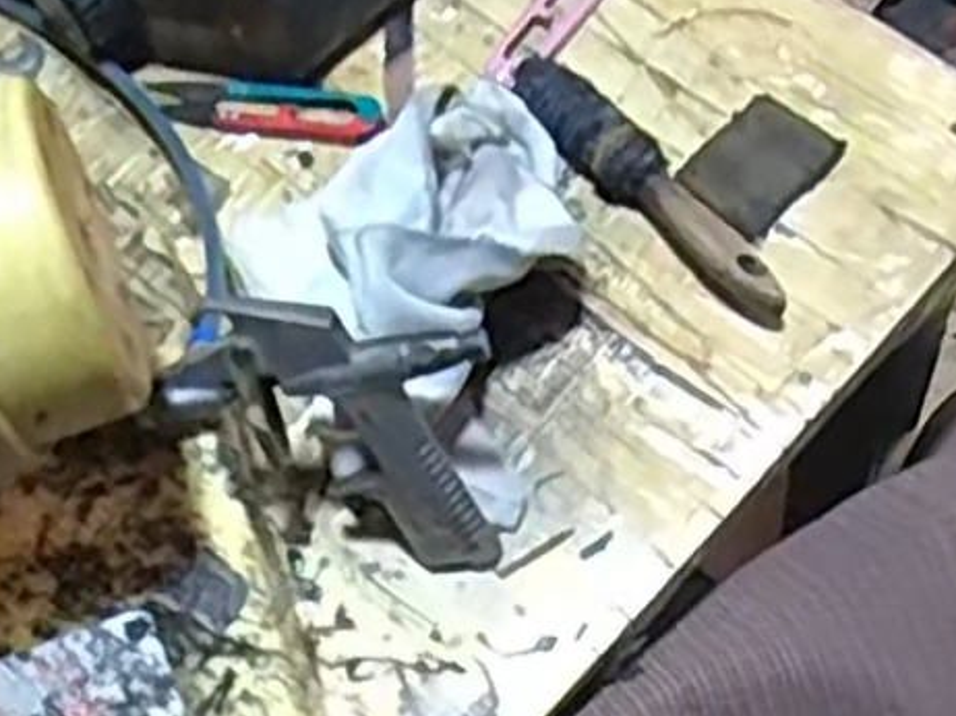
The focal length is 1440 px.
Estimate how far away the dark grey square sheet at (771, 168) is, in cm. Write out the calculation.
Edges: (712, 212), (806, 118)
Physical span ≈ 5.2 cm
Span in pixels = sqrt((806 - 712)^2 + (212 - 118)^2) = 133 px
Distance from the camera = focal length * physical span / span in pixels = 1440 * 5.2 / 133 = 56.3 cm
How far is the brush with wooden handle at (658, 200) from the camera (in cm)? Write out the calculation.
Edges: (519, 60), (781, 324)
Physical span ≈ 14.4 cm
Span in pixels = sqrt((781 - 519)^2 + (324 - 60)^2) = 372 px
Distance from the camera = focal length * physical span / span in pixels = 1440 * 14.4 / 372 = 55.7 cm
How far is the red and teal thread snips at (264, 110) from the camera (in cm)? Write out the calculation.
Edges: (150, 96), (386, 123)
Physical span ≈ 9.6 cm
Span in pixels = sqrt((386 - 150)^2 + (123 - 96)^2) = 238 px
Distance from the camera = focal length * physical span / span in pixels = 1440 * 9.6 / 238 = 58.1 cm
